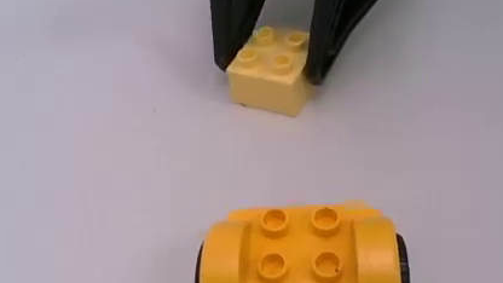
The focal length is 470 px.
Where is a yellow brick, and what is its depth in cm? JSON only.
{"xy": [265, 75], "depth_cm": 19.9}
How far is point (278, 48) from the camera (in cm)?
20.9
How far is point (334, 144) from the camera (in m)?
0.198
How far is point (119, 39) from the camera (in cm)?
26.5
